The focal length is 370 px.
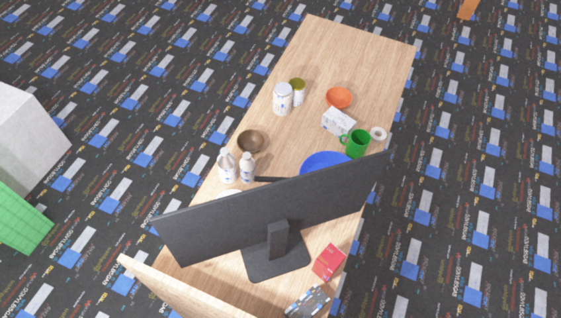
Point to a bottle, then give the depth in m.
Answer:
[227,167], 1.286 m

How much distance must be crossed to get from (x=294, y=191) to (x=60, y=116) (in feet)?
7.160

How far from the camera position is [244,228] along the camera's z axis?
100.0cm

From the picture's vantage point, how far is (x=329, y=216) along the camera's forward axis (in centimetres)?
115.5

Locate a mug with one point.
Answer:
[358,139]

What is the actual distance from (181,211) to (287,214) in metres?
0.325

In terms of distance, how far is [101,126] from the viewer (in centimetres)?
242.8

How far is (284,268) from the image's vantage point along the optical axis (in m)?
1.233

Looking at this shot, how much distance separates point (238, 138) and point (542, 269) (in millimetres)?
1845

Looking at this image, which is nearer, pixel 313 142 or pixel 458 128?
pixel 313 142

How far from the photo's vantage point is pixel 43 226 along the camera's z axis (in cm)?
198.5

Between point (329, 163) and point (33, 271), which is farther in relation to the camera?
point (33, 271)

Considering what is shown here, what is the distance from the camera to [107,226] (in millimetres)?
2070

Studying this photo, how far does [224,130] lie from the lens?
2451 millimetres

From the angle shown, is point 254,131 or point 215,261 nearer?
point 215,261

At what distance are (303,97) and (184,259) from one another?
866 millimetres

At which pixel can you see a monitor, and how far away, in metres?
(270, 218), 0.999 metres

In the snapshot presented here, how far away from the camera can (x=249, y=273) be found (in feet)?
3.998

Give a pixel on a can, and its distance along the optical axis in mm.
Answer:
(298, 91), 1527 mm

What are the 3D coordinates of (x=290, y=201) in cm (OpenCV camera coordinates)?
(2.6, 10.8, 94.9)

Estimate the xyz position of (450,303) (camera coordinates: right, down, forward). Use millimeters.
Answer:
(889, 751, 1927)
